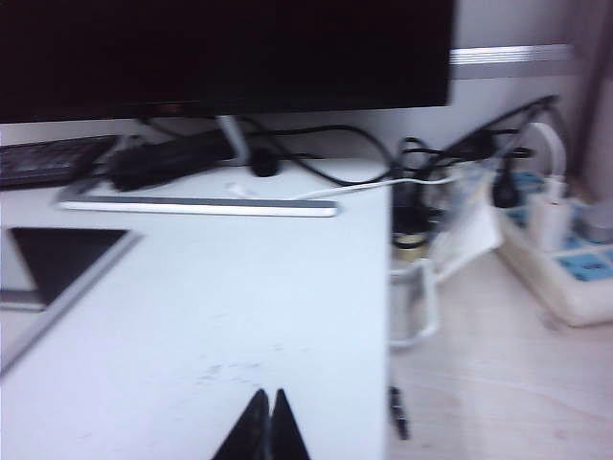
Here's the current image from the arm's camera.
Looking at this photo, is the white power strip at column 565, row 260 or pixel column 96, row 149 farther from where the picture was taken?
It would be pixel column 96, row 149.
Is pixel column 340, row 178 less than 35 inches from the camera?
yes
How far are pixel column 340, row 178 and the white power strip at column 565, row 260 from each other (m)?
That's roughly 0.23 metres.
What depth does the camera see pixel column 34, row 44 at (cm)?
44 centimetres, roughly.
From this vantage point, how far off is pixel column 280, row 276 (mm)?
Looks like 328 millimetres.
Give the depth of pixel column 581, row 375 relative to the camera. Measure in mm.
Pixel column 581, row 375 sits about 301 millimetres away.
